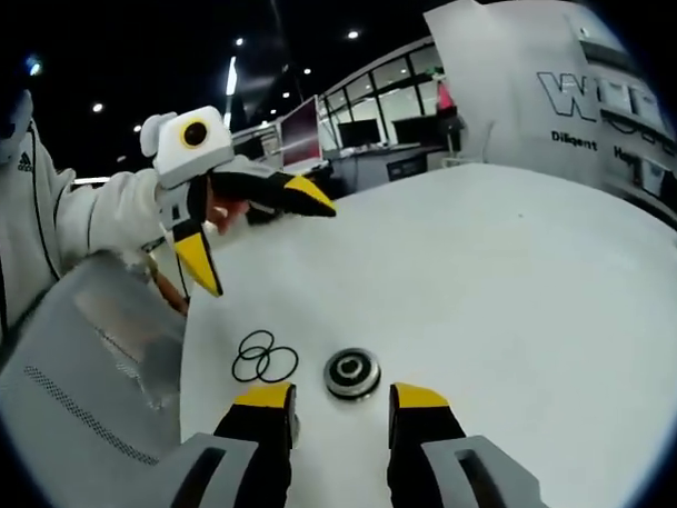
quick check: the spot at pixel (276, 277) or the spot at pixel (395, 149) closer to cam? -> The spot at pixel (276, 277).
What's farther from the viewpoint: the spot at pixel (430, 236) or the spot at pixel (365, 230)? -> The spot at pixel (365, 230).
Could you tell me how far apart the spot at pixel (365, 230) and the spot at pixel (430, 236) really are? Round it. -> Roughly 13 cm.
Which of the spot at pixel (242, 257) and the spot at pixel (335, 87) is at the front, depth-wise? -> The spot at pixel (242, 257).
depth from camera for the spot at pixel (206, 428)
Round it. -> Roughly 14 cm.
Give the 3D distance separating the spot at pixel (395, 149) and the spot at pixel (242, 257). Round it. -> Roughly 198 cm.
